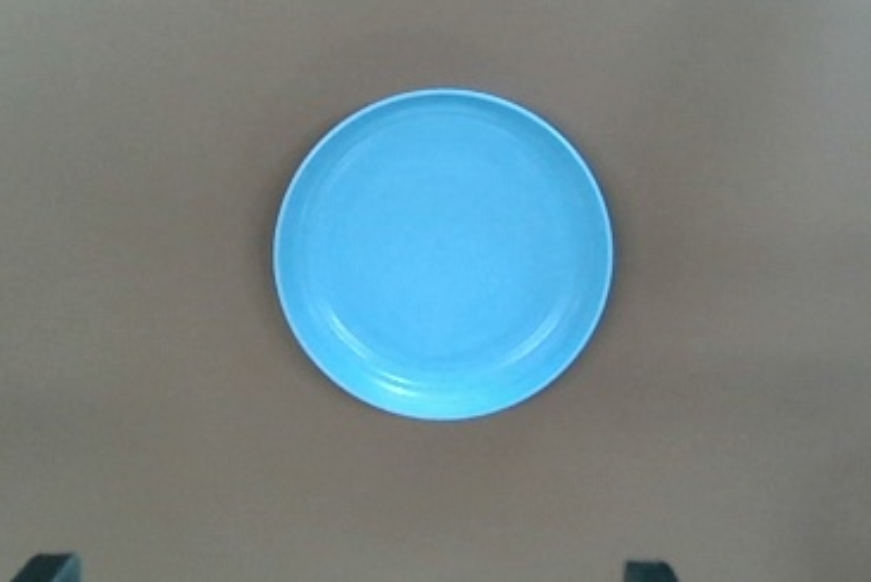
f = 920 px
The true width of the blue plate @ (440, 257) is 19.9cm.
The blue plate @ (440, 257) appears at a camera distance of 55.4cm.
